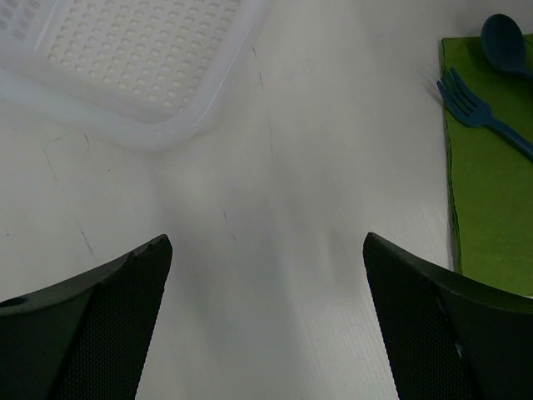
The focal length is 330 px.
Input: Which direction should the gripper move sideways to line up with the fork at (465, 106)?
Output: right
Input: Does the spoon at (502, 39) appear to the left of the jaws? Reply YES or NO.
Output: NO
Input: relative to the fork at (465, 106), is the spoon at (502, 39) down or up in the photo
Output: up
